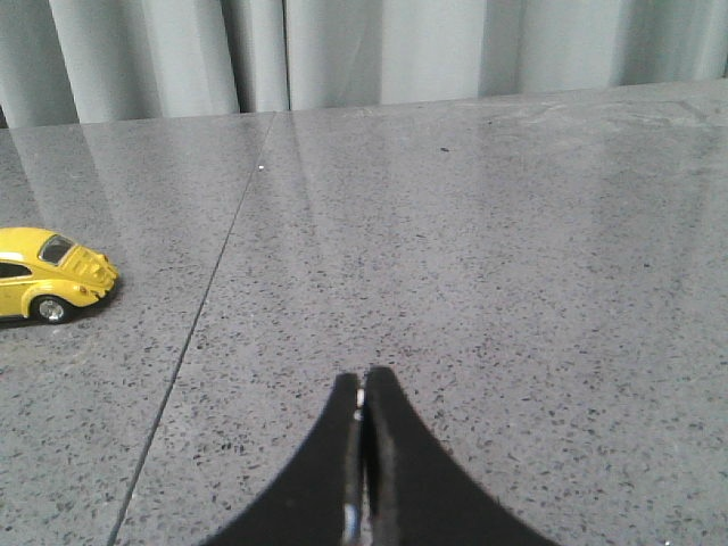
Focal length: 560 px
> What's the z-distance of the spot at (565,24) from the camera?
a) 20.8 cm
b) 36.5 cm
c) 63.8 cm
c
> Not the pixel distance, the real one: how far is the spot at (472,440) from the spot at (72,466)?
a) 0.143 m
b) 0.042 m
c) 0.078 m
a
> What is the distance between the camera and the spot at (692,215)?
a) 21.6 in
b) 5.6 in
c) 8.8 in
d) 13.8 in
d
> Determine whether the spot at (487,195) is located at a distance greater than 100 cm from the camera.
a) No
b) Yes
a
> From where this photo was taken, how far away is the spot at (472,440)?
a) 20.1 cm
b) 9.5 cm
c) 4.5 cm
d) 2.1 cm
a
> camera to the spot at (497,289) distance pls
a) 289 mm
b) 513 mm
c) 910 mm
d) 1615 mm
a
